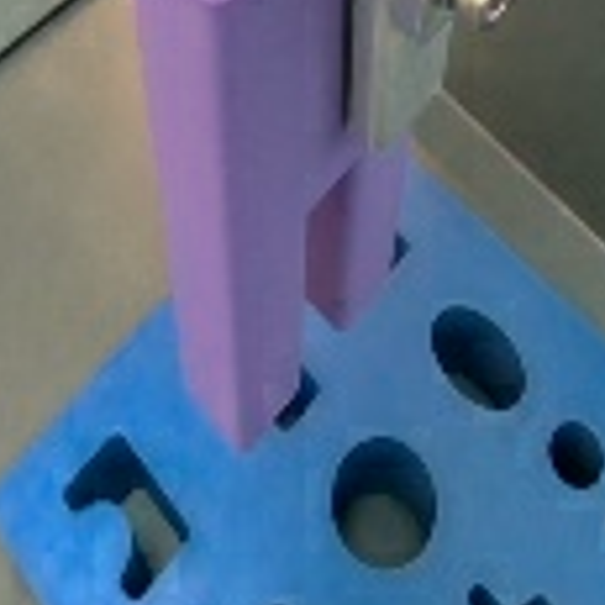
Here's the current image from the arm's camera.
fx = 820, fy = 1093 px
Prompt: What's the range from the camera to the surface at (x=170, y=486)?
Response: 35.2 centimetres

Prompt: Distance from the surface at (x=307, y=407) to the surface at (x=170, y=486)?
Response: 6.4 centimetres

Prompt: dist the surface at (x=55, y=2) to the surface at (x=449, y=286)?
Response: 31.1 centimetres

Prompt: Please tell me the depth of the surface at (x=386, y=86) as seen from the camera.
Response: 13.4 centimetres

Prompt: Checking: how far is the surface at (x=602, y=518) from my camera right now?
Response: 34.1 centimetres

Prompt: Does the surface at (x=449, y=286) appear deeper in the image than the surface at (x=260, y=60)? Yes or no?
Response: yes

